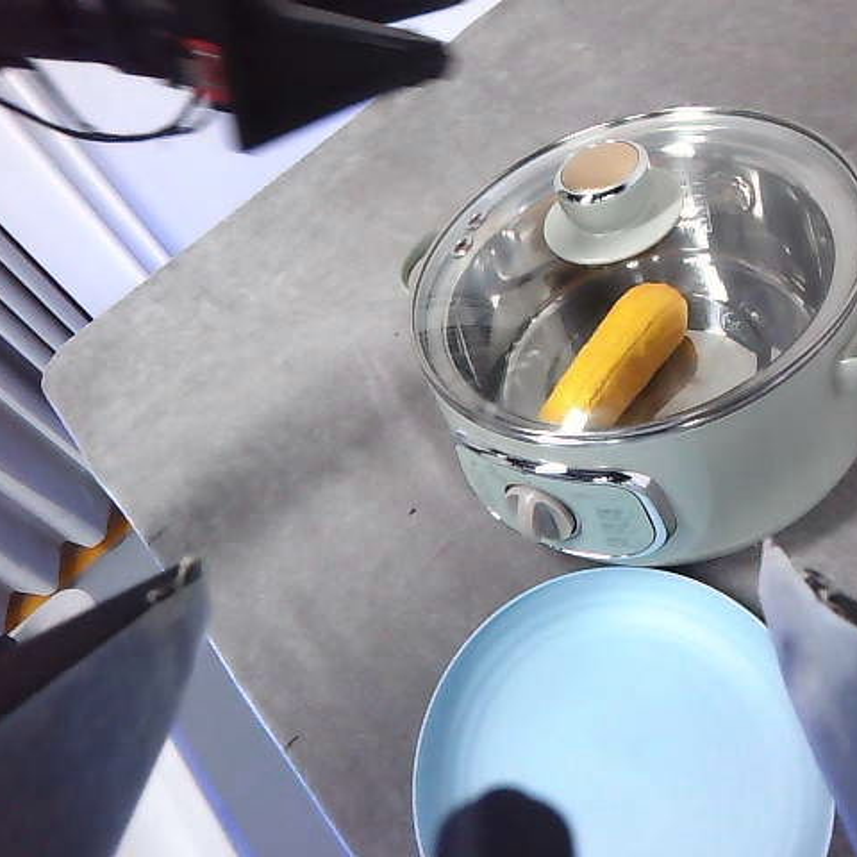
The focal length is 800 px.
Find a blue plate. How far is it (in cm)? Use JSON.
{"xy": [618, 697], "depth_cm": 41.5}
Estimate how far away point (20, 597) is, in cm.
154.3
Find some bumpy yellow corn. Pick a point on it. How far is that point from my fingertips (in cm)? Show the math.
Where the fingertips would meet: pixel (492, 581), depth ≈ 13.4 cm
Bumpy yellow corn: pixel (643, 329), depth ≈ 46.1 cm
Ahead = object depth − fingertip depth = 46.1 − 13.4 = 32.7 cm
Right of the fingertips ≈ 8.6 cm
Down from the fingertips ≈ -8.1 cm
Total distance = √(ahead² + right² + down²) = √(32.7² + 8.6² + (-8.1)²) = 34.8 cm
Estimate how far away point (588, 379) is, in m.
0.453
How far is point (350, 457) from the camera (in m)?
0.593
